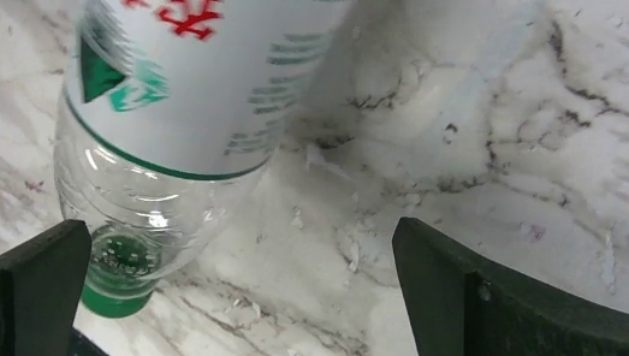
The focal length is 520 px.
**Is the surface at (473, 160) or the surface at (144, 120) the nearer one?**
the surface at (144, 120)

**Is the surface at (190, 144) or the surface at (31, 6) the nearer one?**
the surface at (190, 144)

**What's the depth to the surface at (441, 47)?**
5.8 inches

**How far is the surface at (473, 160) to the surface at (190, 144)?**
3.3 inches

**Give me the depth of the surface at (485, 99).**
5.9 inches

